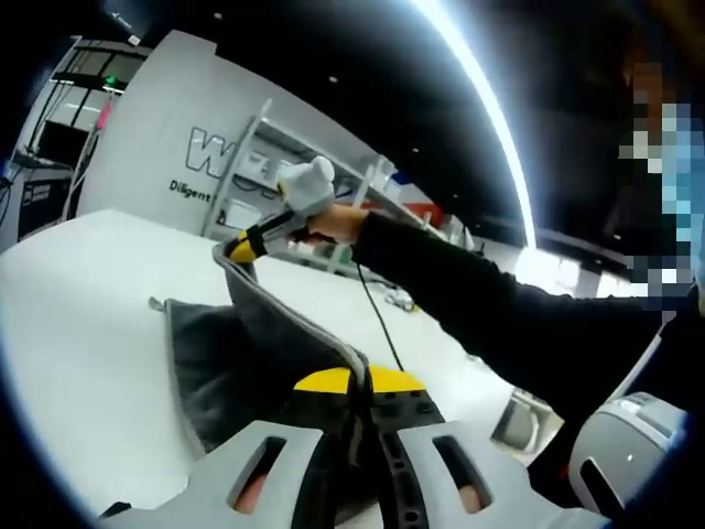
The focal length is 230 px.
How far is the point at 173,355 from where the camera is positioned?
0.190 metres

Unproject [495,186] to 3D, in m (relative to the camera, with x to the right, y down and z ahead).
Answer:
(2.329, -1.293, 3.302)

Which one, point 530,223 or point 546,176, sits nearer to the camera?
point 546,176

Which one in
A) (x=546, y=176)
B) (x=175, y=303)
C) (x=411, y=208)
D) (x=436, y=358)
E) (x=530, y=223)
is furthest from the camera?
(x=411, y=208)

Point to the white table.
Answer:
(88, 310)

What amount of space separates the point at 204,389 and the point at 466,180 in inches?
165.13

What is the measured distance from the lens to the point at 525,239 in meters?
4.521

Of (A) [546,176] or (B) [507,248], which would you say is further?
(B) [507,248]

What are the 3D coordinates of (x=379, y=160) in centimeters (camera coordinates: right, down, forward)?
(29.7, -136.0, 287.2)

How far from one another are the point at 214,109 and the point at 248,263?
8.991ft

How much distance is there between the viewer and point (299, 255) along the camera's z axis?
2.602m

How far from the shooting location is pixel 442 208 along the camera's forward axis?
5.001 m

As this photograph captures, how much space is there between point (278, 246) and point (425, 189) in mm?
4581

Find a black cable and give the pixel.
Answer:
[381,319]

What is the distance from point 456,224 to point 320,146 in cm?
362.6

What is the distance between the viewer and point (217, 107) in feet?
6.142

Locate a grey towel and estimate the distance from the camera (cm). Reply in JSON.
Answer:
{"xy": [243, 342], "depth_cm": 30.0}

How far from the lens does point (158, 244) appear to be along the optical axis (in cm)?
52.9

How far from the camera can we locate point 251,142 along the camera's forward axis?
220.9cm

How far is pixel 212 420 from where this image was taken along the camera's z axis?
0.141m
